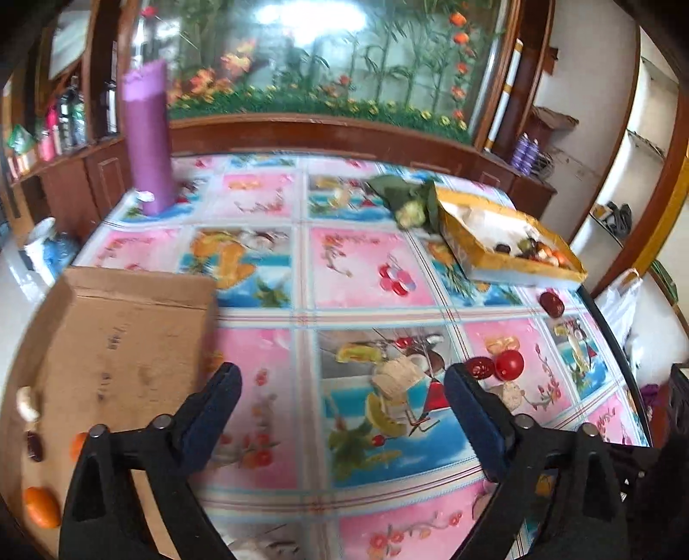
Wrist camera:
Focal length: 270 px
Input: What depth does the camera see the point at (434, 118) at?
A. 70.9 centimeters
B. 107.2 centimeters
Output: B. 107.2 centimeters
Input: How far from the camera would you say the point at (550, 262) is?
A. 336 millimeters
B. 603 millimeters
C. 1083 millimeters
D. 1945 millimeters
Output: A. 336 millimeters
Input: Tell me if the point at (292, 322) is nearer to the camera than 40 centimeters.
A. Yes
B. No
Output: A. Yes
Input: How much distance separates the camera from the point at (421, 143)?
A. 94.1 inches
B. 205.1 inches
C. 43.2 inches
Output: C. 43.2 inches
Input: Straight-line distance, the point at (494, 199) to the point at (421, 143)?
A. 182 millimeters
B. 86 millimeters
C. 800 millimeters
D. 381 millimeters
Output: C. 800 millimeters
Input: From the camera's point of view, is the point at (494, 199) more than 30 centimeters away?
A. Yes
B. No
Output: A. Yes
